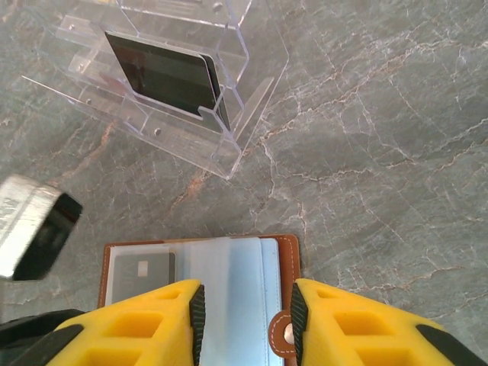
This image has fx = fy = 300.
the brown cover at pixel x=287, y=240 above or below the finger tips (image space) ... above
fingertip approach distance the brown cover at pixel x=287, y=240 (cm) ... 8.4
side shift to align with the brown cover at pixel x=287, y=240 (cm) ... 2.5 to the right
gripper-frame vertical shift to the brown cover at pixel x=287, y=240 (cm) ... 4.4 down
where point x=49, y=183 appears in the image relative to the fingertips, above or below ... above
